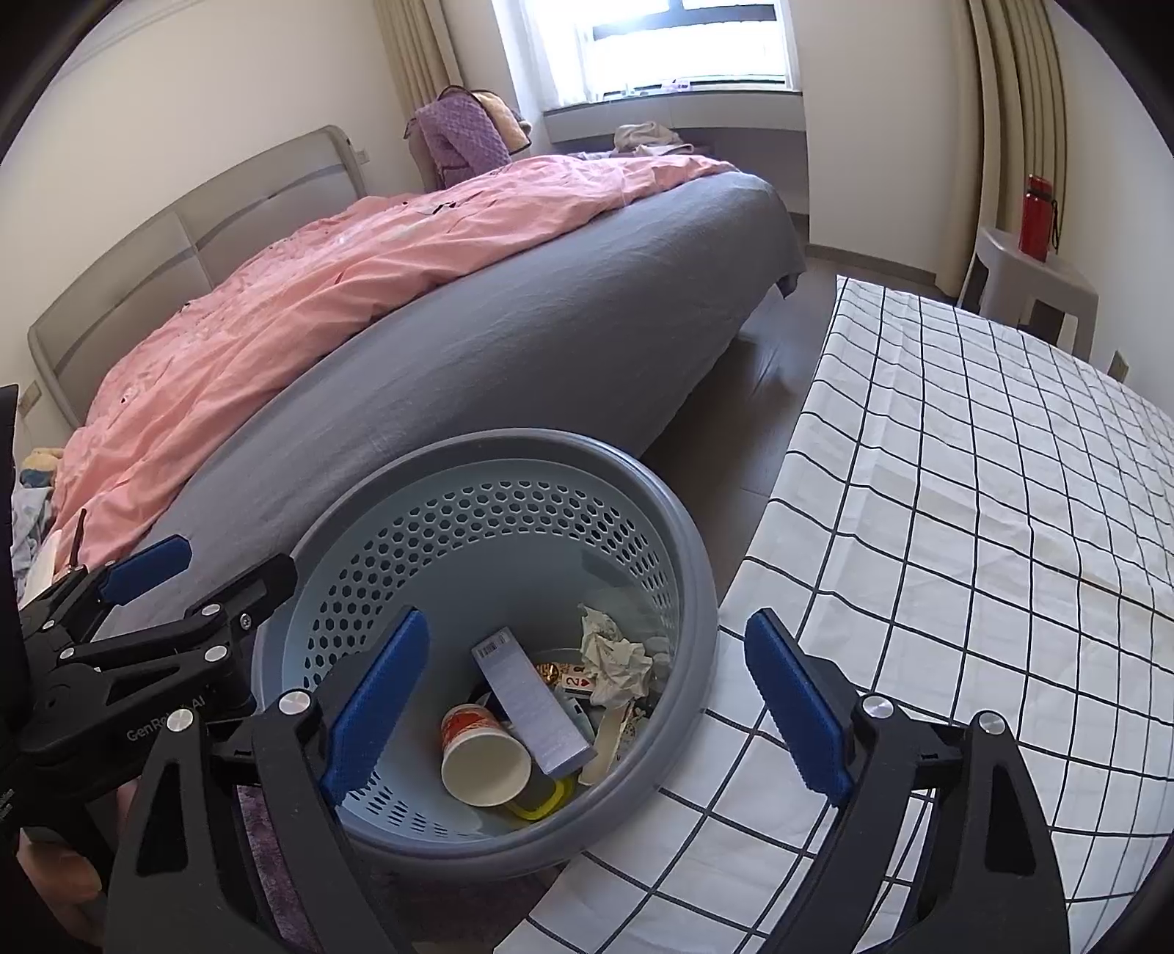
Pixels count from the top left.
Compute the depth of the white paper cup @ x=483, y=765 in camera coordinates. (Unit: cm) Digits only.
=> 29.8
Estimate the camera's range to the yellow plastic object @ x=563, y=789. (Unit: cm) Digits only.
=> 32.8
